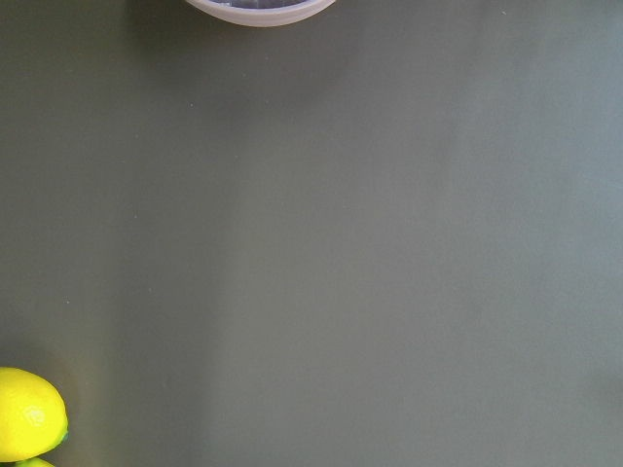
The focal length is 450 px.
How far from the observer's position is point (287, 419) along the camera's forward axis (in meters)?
0.408

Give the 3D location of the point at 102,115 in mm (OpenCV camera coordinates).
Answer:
(-180, -100, 386)

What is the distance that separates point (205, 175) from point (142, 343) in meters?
0.159

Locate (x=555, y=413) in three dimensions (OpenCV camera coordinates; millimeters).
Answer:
(227, 170, 420)

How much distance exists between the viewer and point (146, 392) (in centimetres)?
40.1

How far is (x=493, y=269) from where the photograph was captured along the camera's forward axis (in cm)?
41.0

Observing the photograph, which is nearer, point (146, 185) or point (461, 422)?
point (146, 185)

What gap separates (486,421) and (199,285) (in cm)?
29.2

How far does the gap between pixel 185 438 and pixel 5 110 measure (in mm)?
326

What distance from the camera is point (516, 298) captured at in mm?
413

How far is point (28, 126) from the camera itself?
15.10 inches

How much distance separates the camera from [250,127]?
393 millimetres

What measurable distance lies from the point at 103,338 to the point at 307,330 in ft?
0.588

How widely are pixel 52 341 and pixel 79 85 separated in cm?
22.4

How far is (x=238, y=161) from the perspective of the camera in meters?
0.394

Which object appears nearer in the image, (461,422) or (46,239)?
(46,239)

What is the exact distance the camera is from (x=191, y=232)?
0.395 meters

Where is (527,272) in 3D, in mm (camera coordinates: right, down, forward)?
(196, 37, 412)

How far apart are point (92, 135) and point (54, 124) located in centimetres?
3.4

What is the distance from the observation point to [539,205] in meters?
0.410
